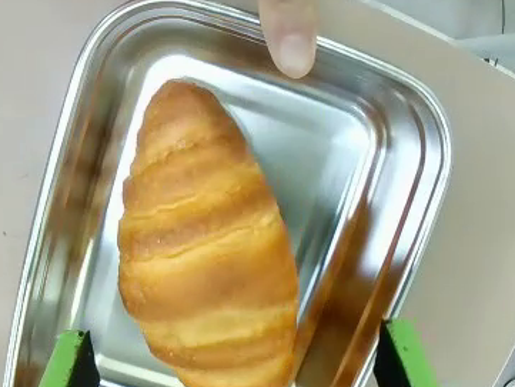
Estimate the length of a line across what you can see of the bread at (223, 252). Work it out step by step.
True size: about 6.2 cm
Edge pixels: (120, 252), (290, 252)
Size in pixels = 290 - 120 = 170 px
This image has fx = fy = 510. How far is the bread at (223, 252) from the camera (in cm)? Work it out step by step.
Depth = focal length * true size / size in pixels = 510 * 6.2 / 170 = 18.6 cm
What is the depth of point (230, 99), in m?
0.209
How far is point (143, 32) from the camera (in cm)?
17.0
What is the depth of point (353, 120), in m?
0.210
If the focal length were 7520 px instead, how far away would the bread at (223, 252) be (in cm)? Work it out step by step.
Depth = focal length * true size / size in pixels = 7520 * 6.2 / 170 = 274.3 cm
